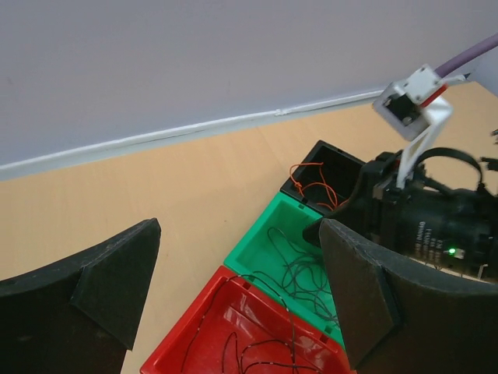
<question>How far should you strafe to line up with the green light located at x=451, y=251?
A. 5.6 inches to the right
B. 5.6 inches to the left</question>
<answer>A</answer>
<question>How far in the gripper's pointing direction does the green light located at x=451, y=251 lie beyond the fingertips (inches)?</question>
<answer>0.6 inches</answer>
